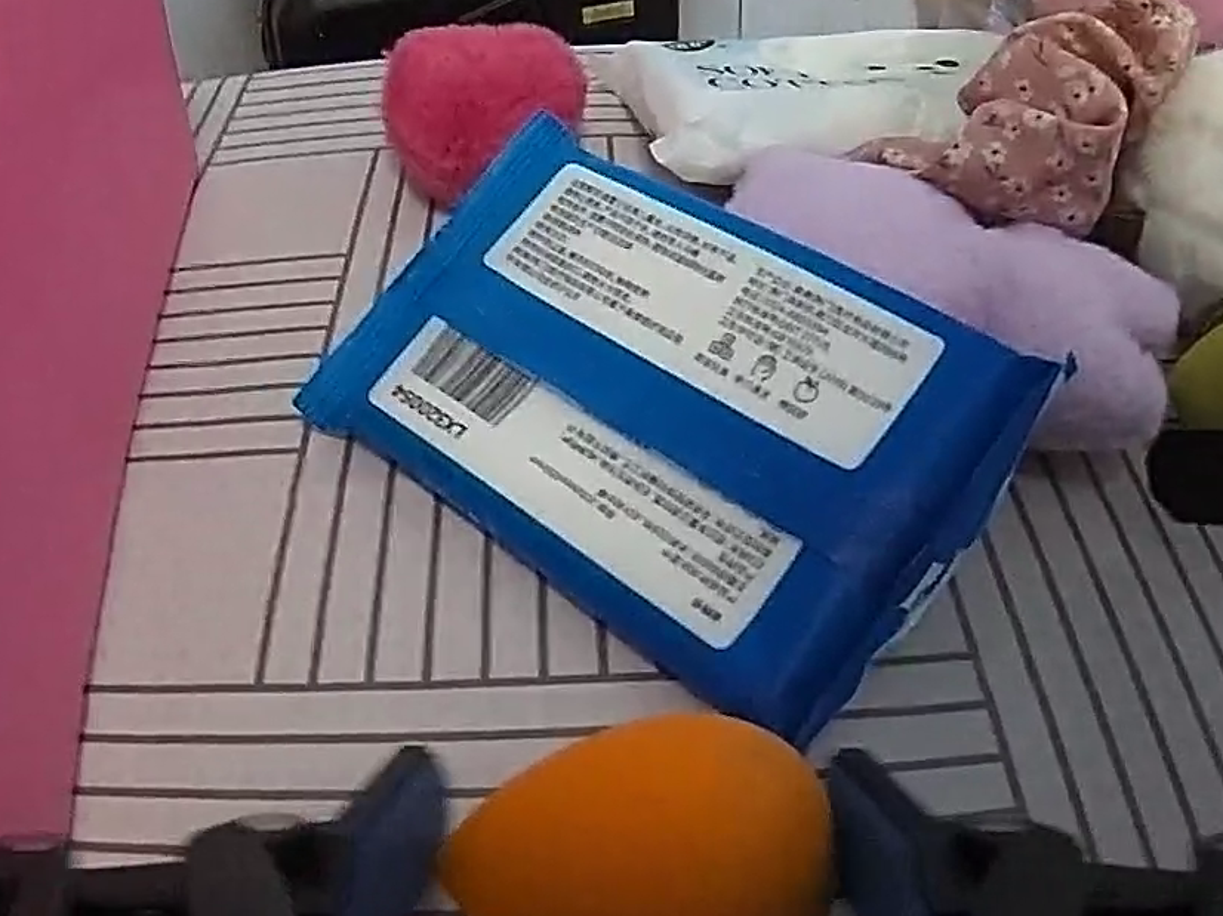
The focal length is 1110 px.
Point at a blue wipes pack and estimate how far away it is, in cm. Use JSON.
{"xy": [675, 416], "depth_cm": 19.7}
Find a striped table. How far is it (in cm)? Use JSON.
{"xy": [261, 580], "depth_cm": 20.0}
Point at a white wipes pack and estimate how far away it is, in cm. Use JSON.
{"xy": [797, 92], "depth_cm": 27.9}
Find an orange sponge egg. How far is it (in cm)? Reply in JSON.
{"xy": [647, 873], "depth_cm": 12.4}
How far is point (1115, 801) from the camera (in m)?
0.17
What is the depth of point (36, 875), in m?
0.08
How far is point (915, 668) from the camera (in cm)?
18.6
